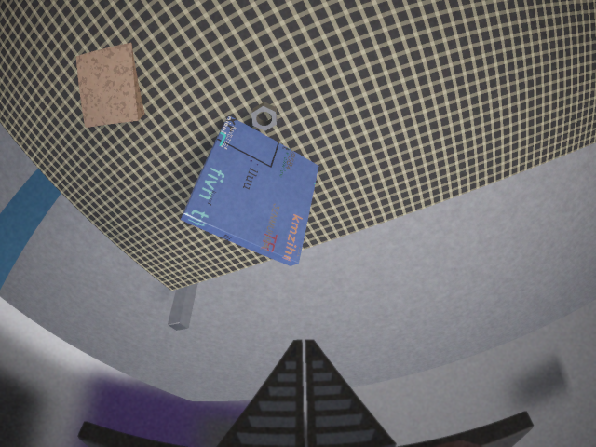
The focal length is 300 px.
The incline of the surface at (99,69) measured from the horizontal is 12°.
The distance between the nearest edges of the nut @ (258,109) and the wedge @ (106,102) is 4 in.
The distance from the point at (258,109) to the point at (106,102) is 5 in.
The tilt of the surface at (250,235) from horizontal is 68°.
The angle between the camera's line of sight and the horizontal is 46°.
